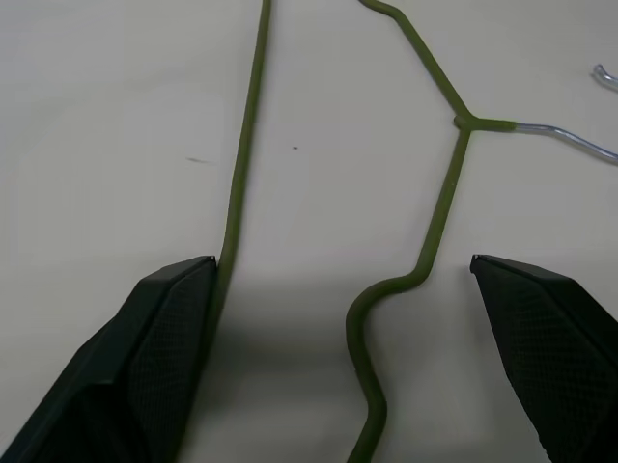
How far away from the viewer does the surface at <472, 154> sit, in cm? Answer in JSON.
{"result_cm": 14.2}
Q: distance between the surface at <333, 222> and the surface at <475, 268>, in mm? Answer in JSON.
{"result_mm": 43}
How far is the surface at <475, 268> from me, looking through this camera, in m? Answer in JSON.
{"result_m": 0.095}
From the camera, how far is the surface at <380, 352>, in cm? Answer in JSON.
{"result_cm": 9.9}
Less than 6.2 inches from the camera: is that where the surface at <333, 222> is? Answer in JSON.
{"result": true}
